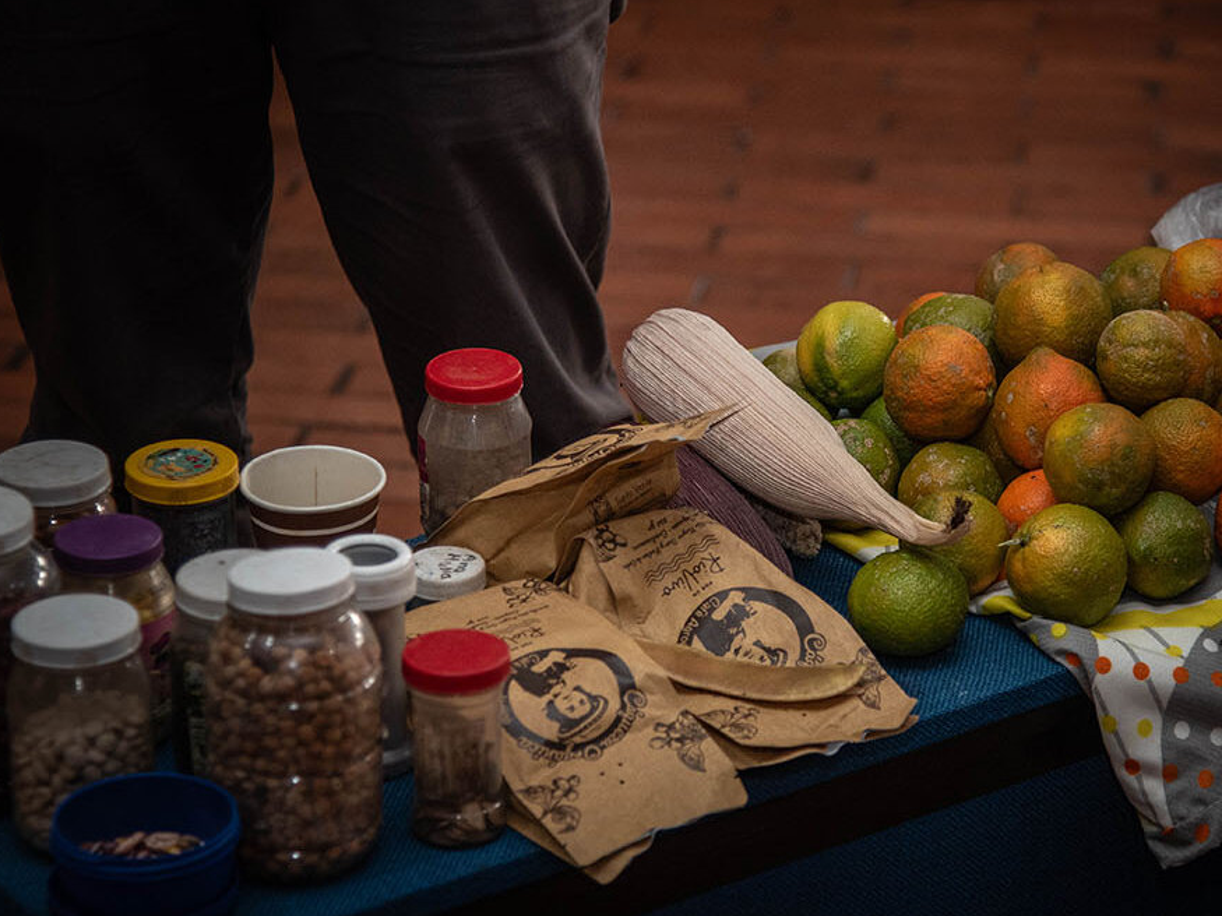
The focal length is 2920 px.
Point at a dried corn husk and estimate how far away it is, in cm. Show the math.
Position in the image: (760, 426)
Endpoints: (634, 333), (939, 543)
Size in the image = √((939 - 634)² + (543 - 333)²) = 370 px
Real size ≈ 22.4 cm
Depth = focal length × real size / size in the image = 2920 × 22.4 / 370 = 176.8 cm
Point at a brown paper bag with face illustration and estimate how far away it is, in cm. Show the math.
Position in the image: (732, 634)
Endpoints: (591, 528), (876, 735)
Size in the image = √((876 - 591)² + (735 - 528)²) = 352 px
Real size ≈ 19.8 cm
Depth = focal length × real size / size in the image = 2920 × 19.8 / 352 = 164.2 cm
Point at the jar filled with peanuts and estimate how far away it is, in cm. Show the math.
Position in the image: (296, 715)
Endpoints: (285, 548), (305, 880)
Size in the image = √((305 - 285)² + (880 - 548)²) = 333 px
Real size ≈ 16.2 cm
Depth = focal length × real size / size in the image = 2920 × 16.2 / 333 = 142.1 cm
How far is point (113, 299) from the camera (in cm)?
180.7
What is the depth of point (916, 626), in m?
1.647
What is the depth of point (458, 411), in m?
1.683
